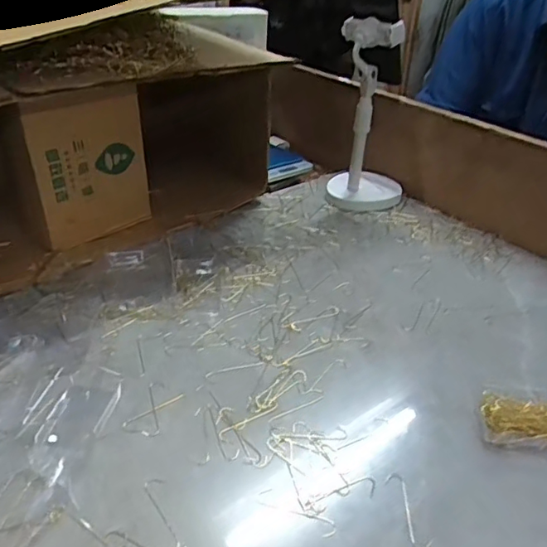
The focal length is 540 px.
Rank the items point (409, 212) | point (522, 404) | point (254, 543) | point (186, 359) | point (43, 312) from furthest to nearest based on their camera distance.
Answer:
point (409, 212), point (43, 312), point (186, 359), point (522, 404), point (254, 543)

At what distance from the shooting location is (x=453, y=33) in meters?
1.278

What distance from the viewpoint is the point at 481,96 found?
49.67 inches

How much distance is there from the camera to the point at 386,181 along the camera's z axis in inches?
36.83

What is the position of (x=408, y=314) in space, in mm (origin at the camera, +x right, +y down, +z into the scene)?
(158, 48, 633)

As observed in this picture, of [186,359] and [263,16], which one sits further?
[263,16]

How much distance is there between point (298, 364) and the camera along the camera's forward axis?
54.4cm

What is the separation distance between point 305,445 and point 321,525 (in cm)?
7.3

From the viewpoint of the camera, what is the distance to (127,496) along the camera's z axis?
0.411m

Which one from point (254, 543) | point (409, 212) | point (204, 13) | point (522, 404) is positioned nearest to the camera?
point (254, 543)

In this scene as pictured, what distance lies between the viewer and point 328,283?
678 mm

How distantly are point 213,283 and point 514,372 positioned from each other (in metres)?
0.343

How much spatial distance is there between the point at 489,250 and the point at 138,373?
523mm

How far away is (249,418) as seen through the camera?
48.2 centimetres

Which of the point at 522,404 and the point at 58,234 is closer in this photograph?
the point at 522,404

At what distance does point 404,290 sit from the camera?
2.219ft

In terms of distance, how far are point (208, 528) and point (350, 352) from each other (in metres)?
0.236

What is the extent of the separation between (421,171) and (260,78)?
30.4 centimetres

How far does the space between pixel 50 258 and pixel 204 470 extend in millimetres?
366

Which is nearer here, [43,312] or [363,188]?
[43,312]

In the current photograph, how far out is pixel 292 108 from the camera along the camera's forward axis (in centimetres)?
110.0

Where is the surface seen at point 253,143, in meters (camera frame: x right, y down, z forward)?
(-0.032, -0.204, 0.849)

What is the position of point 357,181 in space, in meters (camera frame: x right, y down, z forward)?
(0.137, -0.150, 0.883)
